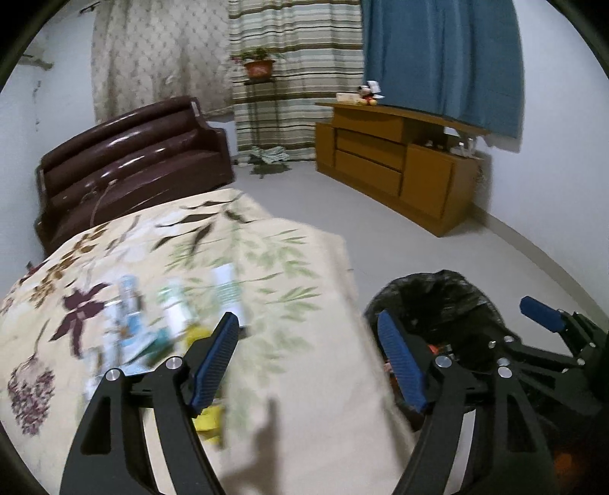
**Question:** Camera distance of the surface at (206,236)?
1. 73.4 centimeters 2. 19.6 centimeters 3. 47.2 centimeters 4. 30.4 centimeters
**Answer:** 4

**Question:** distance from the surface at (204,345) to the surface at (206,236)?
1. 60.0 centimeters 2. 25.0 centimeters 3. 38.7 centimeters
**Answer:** 2

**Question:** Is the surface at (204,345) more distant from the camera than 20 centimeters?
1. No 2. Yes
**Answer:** 1

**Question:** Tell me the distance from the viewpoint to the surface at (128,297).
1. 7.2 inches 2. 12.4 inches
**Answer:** 1

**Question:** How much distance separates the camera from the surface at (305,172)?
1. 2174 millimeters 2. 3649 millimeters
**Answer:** 1

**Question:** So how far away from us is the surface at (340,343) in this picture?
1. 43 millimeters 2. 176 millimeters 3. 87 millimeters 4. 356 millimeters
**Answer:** 2

